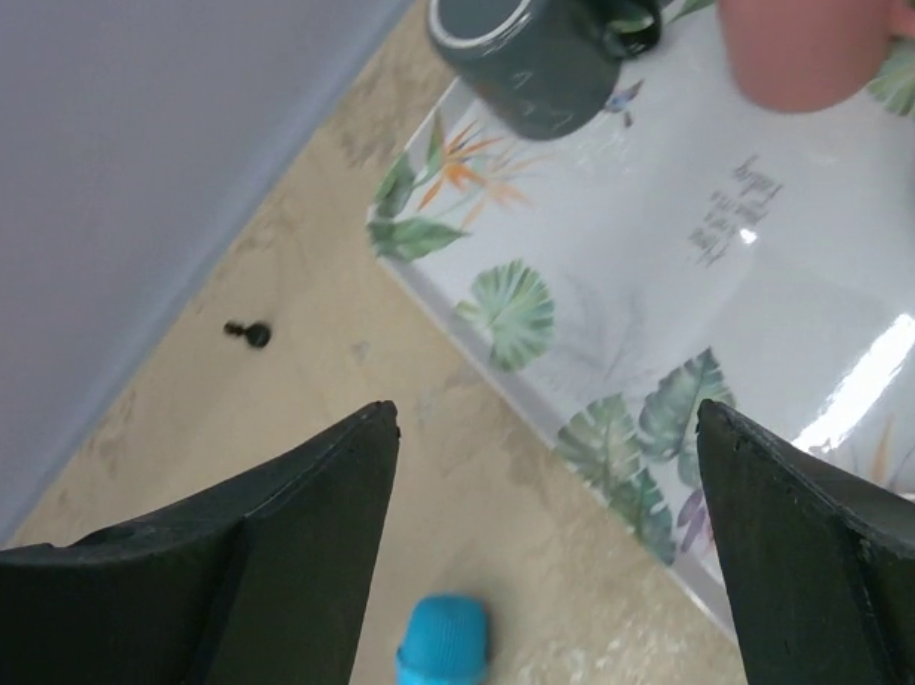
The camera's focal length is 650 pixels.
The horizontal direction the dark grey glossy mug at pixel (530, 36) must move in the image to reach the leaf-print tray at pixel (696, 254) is right.
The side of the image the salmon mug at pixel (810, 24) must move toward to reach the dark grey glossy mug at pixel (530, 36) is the left.
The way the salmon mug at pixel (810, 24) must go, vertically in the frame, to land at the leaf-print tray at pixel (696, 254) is down.
